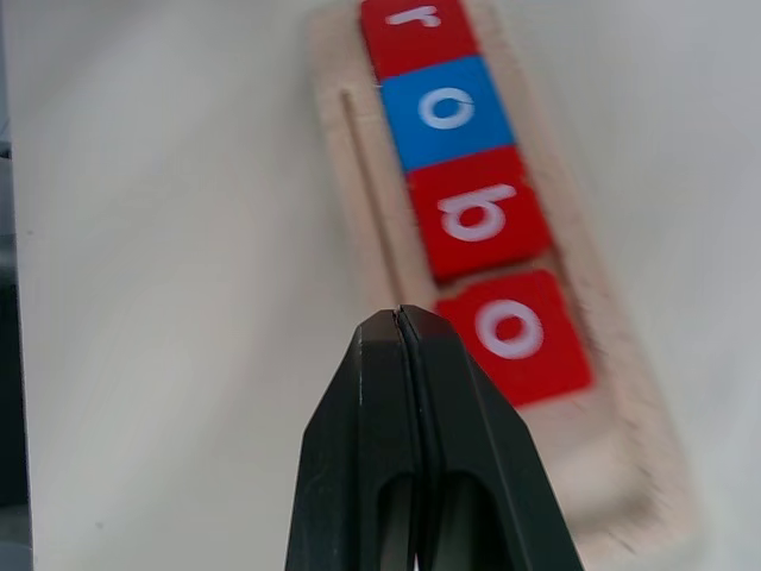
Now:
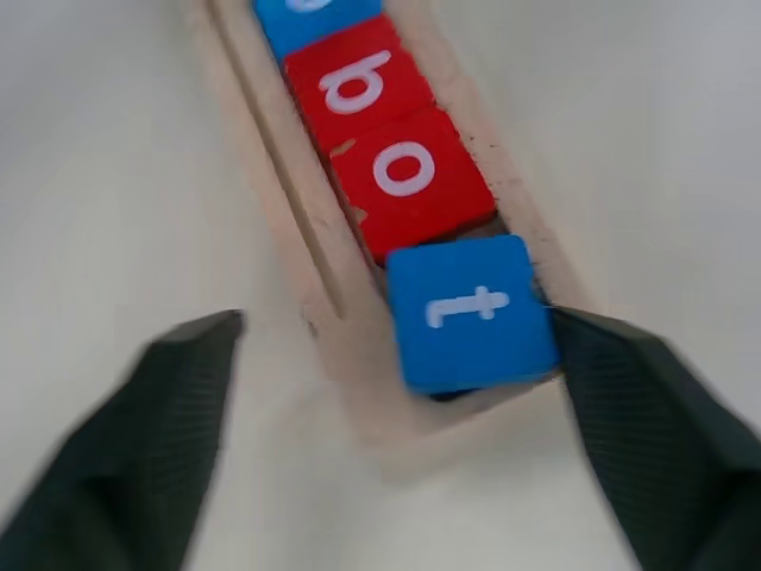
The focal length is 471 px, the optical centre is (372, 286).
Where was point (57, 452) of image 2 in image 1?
on the gripper
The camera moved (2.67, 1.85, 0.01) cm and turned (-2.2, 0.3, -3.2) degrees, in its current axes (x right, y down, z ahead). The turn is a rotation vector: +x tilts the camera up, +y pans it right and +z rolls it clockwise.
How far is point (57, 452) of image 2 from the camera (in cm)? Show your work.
In image 1: it moves with the camera, so can't triangulate
Estimated depth ≈ 6.5 cm
